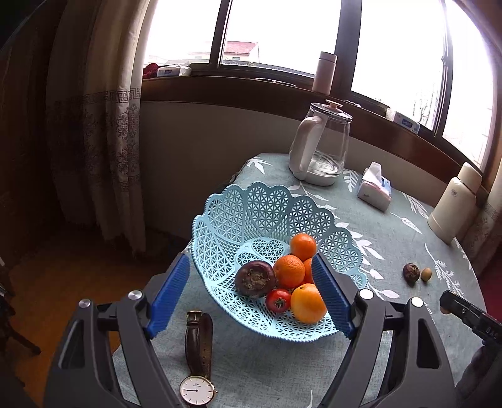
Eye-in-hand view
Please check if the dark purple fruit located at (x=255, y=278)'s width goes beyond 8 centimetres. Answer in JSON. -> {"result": false}
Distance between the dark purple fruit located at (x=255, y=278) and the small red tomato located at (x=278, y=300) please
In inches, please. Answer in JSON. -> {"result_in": 1.3}
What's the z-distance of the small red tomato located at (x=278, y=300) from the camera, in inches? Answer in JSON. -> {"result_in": 7.0}
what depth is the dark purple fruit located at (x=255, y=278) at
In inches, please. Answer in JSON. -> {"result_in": 7.4}
